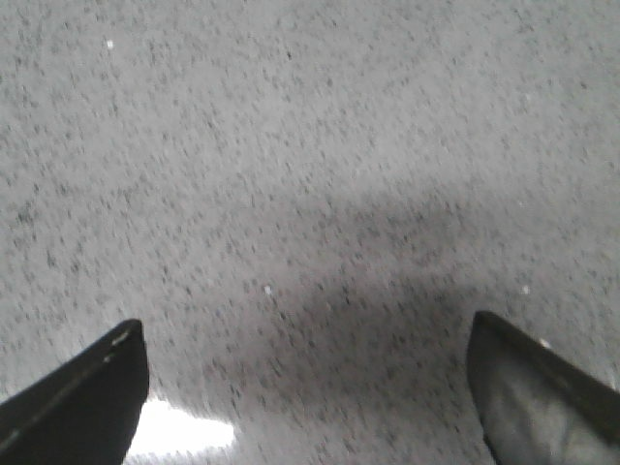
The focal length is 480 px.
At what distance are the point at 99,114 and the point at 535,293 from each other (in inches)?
9.55

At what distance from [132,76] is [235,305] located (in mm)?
133

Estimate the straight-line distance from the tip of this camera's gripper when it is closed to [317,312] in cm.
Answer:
12.0

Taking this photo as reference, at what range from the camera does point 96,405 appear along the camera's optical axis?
8.8 cm

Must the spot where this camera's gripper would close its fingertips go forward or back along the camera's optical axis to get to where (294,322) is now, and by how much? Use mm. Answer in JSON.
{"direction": "forward", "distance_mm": 117}

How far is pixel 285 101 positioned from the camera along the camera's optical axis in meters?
0.259

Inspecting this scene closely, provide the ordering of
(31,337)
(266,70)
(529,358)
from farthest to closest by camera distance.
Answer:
(266,70) → (31,337) → (529,358)

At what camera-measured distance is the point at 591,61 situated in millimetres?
283

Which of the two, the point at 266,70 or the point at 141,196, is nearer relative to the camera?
the point at 141,196

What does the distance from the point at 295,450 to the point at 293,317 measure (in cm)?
6.0

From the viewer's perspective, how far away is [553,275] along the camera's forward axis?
0.824ft

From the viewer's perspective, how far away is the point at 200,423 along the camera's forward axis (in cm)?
21.9

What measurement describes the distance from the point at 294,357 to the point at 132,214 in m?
0.107

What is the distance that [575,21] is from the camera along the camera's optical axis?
288mm

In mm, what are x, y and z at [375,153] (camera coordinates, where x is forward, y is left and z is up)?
(257, -37, 36)

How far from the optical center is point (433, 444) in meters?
0.227

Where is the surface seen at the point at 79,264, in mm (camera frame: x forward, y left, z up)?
(230, 109, -21)

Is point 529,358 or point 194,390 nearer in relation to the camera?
point 529,358

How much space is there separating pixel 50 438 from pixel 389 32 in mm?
261

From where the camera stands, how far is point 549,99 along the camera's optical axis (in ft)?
0.901

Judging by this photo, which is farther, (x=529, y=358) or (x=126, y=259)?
(x=126, y=259)

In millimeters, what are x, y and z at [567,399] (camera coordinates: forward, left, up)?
(76, -41, -28)

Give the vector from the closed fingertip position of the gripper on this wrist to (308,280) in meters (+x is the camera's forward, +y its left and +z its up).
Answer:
(0.122, 0.002, 0.002)

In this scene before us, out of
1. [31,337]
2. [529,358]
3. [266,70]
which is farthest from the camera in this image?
[266,70]

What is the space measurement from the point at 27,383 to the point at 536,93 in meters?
0.300

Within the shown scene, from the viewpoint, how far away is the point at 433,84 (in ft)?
0.884

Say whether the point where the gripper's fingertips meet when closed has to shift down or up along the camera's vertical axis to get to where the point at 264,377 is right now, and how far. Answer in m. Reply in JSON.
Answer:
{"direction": "down", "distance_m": 0.042}
